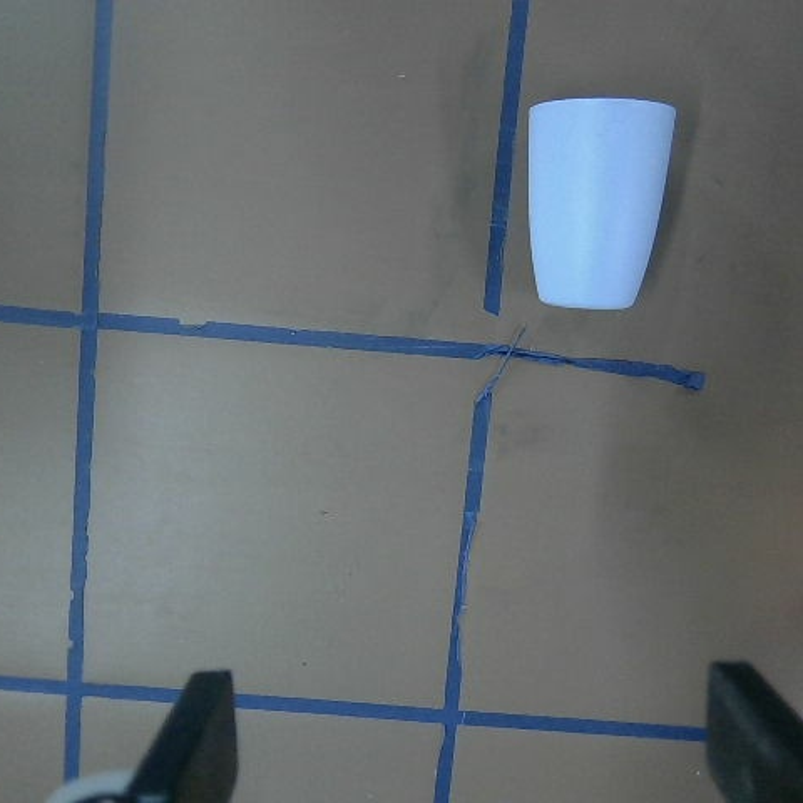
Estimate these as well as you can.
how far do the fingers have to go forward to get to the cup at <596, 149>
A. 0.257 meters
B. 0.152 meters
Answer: A
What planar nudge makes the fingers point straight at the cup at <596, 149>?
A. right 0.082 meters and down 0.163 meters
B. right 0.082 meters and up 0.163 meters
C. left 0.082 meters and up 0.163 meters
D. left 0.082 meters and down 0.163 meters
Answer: B
